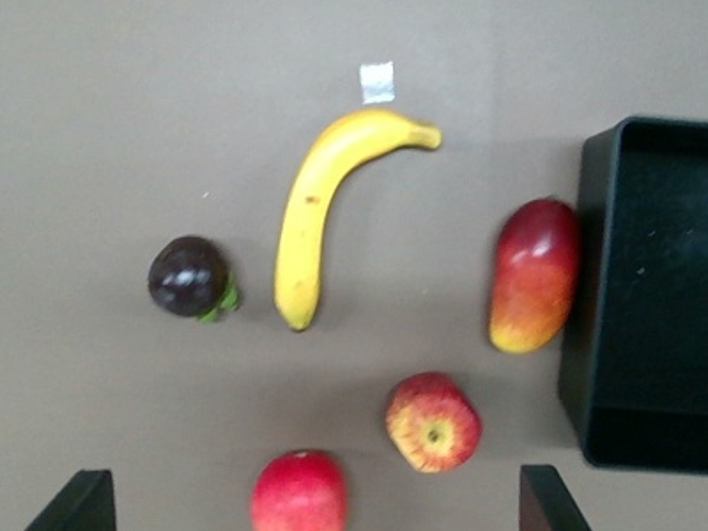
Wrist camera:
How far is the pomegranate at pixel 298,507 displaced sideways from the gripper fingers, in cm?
Left 4.0 centimetres

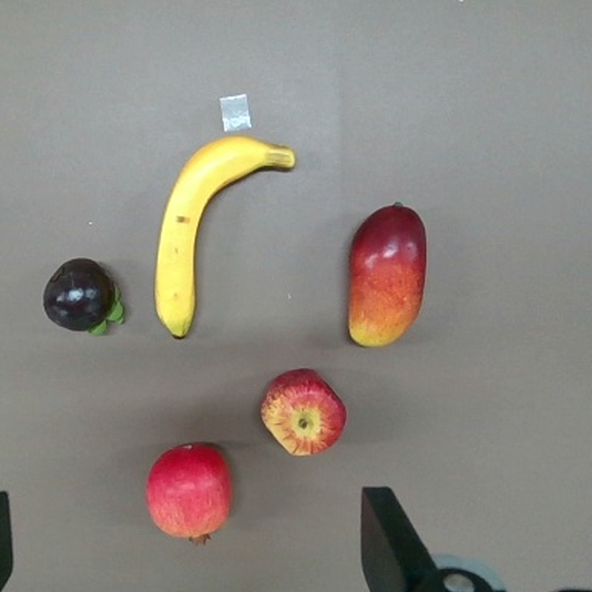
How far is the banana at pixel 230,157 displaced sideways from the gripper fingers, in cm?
Right 1.3 centimetres

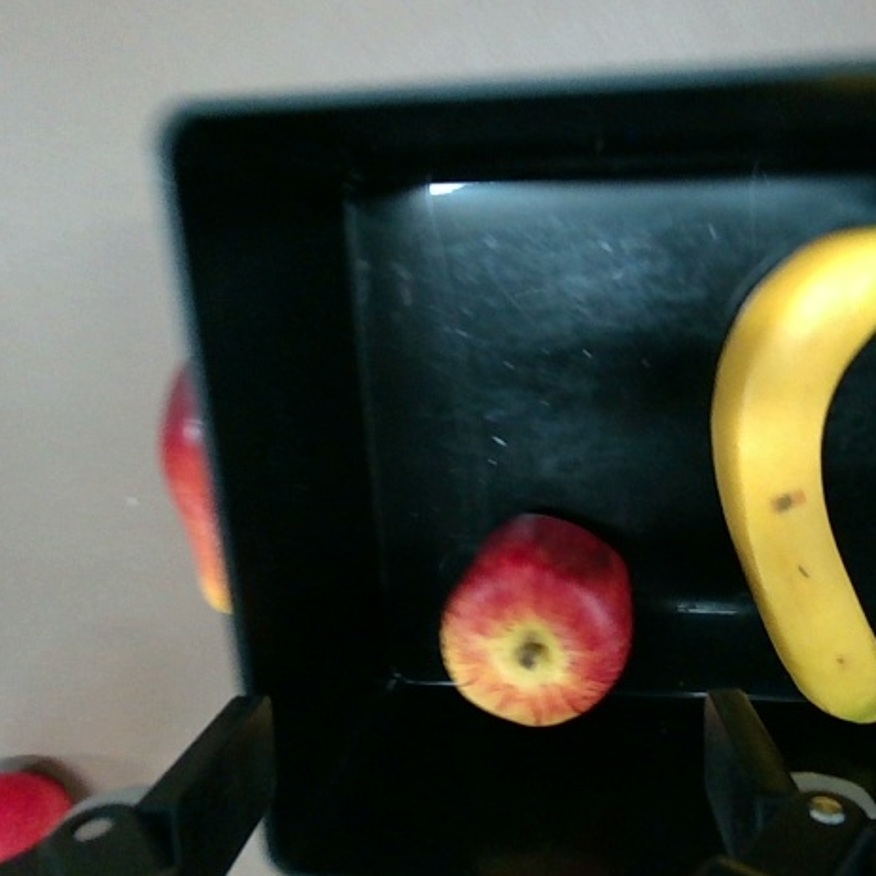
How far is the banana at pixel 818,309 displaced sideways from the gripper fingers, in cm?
Right 10.0 centimetres

